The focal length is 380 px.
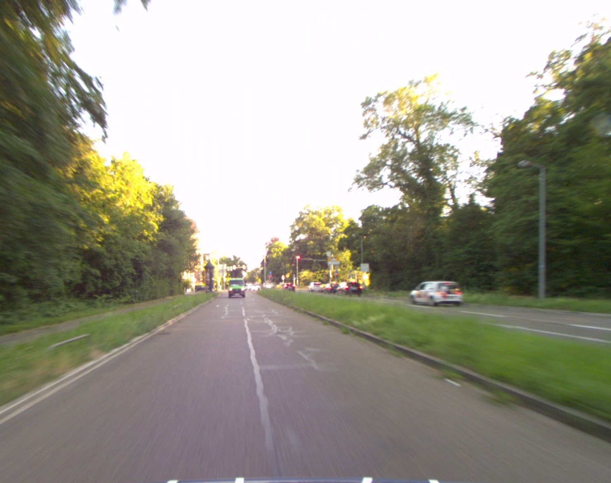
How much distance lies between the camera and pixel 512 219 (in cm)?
2394

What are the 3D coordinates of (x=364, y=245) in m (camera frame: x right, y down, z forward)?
(7.34, 0.79, 53.06)

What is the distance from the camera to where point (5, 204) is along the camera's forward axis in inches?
246

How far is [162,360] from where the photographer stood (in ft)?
25.8

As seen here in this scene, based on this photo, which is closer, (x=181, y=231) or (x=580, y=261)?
(x=580, y=261)

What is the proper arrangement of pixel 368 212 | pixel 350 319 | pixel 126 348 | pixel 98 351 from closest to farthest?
1. pixel 98 351
2. pixel 126 348
3. pixel 350 319
4. pixel 368 212

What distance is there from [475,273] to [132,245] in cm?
2729

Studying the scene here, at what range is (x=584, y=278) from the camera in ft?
78.5

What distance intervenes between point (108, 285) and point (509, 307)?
79.7 feet

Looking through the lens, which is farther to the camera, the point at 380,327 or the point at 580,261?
the point at 580,261

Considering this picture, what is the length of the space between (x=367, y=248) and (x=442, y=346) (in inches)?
1784

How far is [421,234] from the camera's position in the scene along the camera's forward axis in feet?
148

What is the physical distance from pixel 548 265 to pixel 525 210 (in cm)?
432

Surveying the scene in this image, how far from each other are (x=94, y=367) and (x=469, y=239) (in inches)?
1302

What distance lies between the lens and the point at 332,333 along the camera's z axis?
12246mm

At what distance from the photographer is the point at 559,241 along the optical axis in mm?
21838

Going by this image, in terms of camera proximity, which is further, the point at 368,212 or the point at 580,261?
the point at 368,212

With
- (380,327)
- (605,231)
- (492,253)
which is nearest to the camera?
(380,327)

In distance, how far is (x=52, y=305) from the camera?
1689 centimetres

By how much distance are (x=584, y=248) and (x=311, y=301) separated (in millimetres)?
14290

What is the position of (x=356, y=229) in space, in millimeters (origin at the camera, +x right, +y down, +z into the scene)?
(7344, -1646, 61832)

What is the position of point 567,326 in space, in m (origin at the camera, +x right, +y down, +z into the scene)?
(8.36, 2.89, 13.81)

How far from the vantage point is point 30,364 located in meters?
6.18
